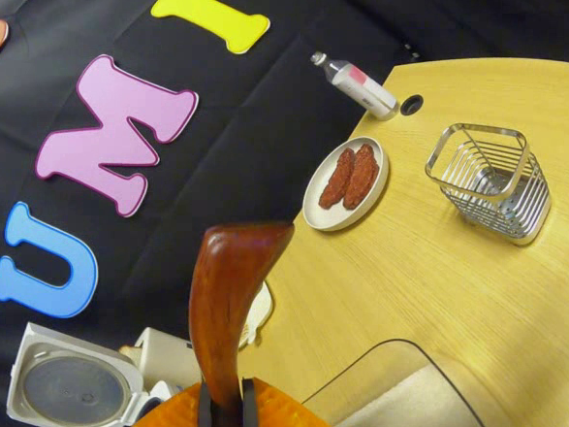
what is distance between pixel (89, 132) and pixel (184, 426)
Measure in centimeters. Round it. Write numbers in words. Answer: seventy-two centimetres
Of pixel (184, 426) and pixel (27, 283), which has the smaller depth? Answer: pixel (184, 426)
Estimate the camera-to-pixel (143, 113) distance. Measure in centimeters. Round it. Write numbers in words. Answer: sixty-three centimetres
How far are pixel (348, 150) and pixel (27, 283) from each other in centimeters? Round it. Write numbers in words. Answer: eighty-six centimetres
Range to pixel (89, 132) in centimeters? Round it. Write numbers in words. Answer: fifty-nine centimetres
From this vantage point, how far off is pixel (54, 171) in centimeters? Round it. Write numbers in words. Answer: fifty-eight centimetres
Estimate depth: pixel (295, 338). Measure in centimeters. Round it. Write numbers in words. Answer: forty-seven centimetres
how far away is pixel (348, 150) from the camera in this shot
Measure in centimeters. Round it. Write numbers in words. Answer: sixty centimetres
